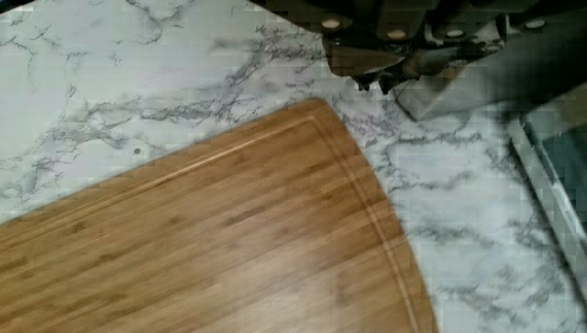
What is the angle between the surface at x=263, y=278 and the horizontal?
1 degree.
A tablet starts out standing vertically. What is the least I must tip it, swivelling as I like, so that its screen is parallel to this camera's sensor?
80 degrees.
